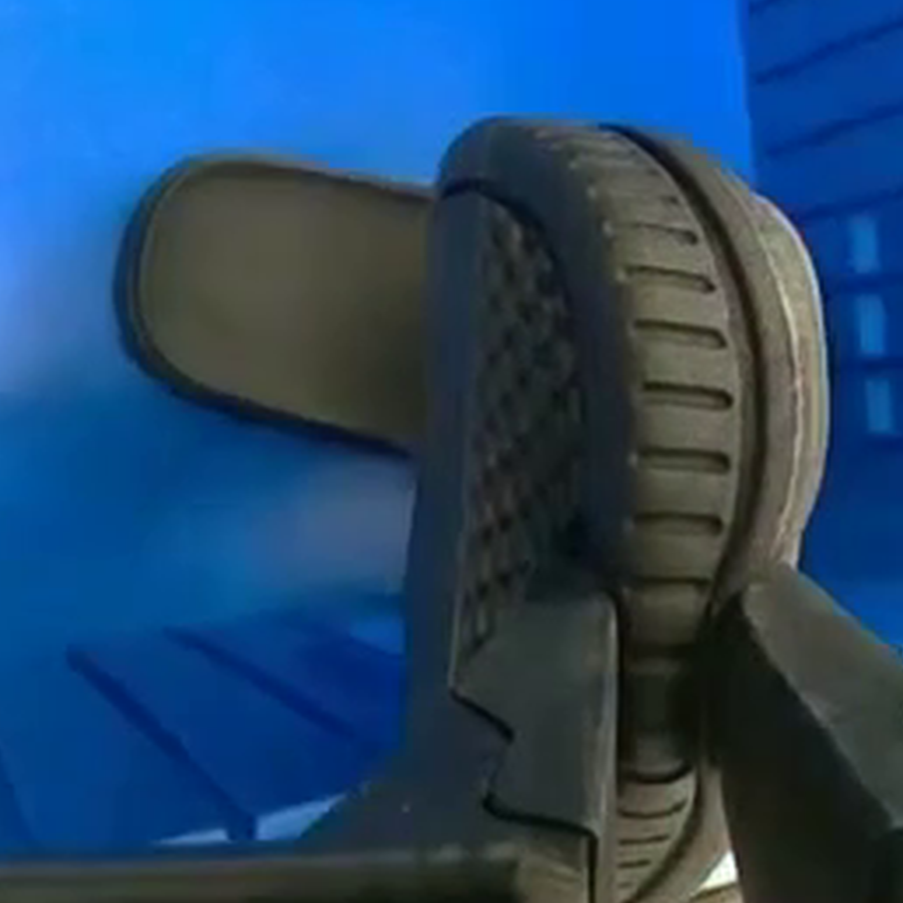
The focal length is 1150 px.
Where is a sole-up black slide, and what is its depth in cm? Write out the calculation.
Pixel: (274, 246)
Edge pixels: (255, 415), (308, 165)
Size in pixels = √((308 - 255)² + (415 - 165)²) = 256 px
Physical size ≈ 8.2 cm
Distance = focal length × physical size / size in pixels = 1150 × 8.2 / 256 = 36.8 cm
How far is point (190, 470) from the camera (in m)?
0.364
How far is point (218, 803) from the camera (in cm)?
19.9
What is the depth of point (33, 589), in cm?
33.7
